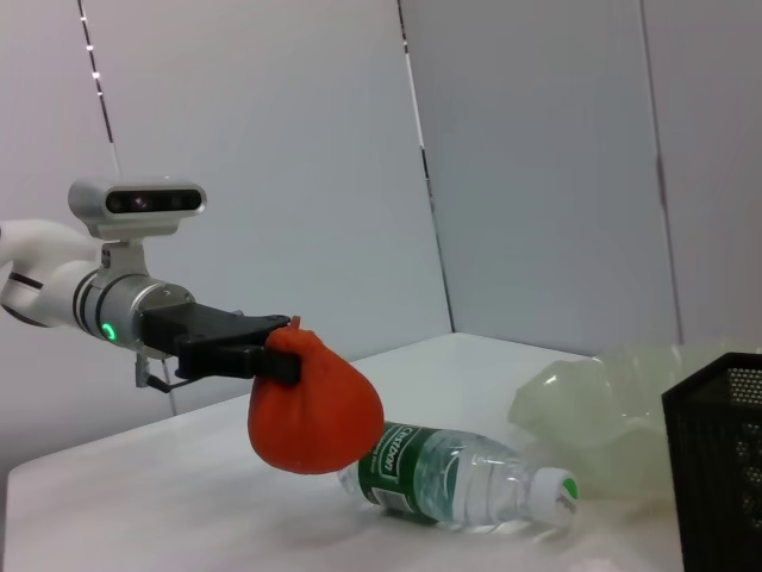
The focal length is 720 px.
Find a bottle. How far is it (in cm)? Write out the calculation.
Location: (458, 478)
Edges: (450, 528), (467, 433)
Size in the image = √((467 - 450)² + (528 - 433)²) = 97 px
True size ≈ 6.3 cm
Depth = focal length × true size / size in the image = 720 × 6.3 / 97 = 46.8 cm
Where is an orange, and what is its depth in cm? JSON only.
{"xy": [312, 406], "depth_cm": 43.3}
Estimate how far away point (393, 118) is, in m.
1.005
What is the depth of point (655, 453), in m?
0.441
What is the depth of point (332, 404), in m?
0.434
